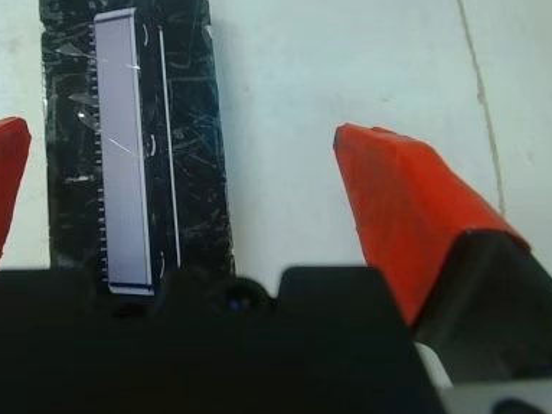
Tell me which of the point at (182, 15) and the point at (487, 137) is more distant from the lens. The point at (487, 137)
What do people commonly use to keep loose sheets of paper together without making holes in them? A paper clip
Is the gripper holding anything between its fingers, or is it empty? The gripper is open and empty.
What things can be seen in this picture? Orange-red gripper fingers, a black panel with a pale strip, a whitish surface
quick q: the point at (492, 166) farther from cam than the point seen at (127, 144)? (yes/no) Yes
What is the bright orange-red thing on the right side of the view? It looks like one of the gripper's own fingers, with an orange-red covering.
